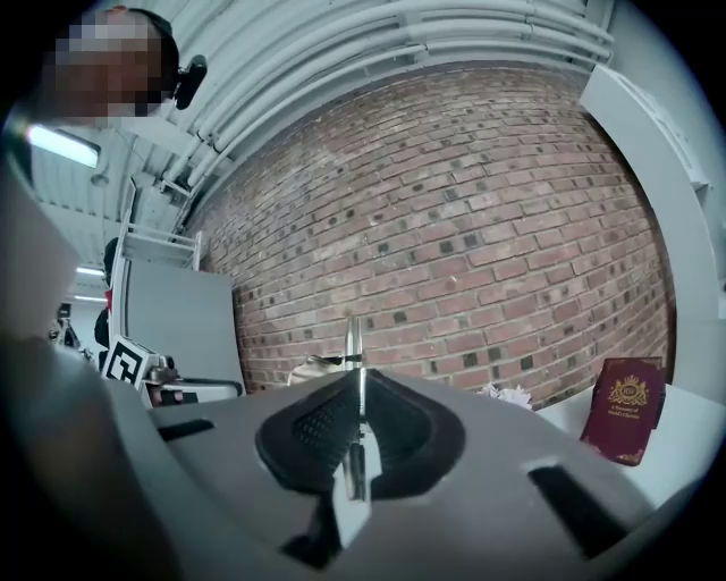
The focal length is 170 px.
### Depth of pixel x=365, y=325 from the viewer? In cm, please. Roughly is fine.
57 cm

### Tell me whether pixel x=264, y=386 is closer to the camera than pixel x=355, y=243. Answer yes or no.
no

### How far is pixel x=416, y=373 from where the picture was taken? In cm, please. Roughly is fine.
49 cm

### What's the distance between pixel x=264, y=386 and pixel x=355, y=243? In cm, please. Roughly is fine.
83 cm

### What distance separates pixel x=355, y=186 from the camera? In cm, please. Roughly is fine.
64 cm

### How much distance separates the camera from pixel x=228, y=185? In cm, please. Roughly is fine.
112 cm

